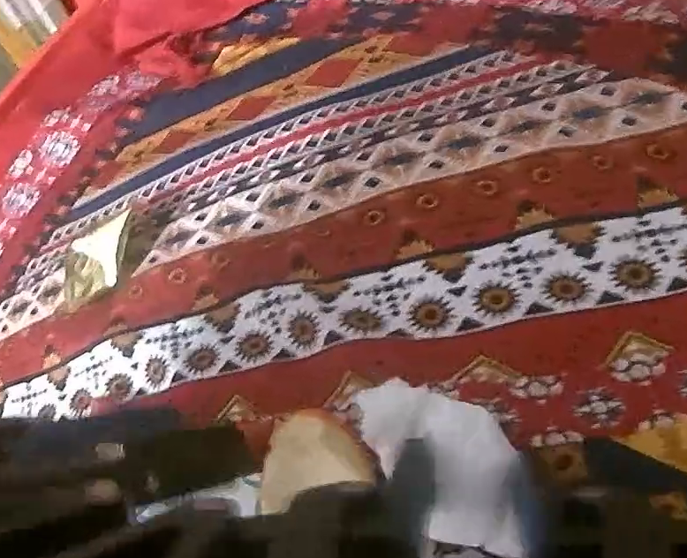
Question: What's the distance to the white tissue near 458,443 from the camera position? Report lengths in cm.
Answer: 14.3

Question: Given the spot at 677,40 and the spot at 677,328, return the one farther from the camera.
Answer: spot at 677,40

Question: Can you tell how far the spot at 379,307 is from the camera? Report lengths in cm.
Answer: 23.5

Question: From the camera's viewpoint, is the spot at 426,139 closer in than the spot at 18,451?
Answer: no

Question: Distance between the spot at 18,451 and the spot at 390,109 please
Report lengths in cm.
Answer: 21.0

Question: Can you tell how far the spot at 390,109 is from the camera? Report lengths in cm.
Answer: 29.4

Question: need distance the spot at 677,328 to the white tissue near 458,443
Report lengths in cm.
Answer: 8.9

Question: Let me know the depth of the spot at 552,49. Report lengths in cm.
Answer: 27.3

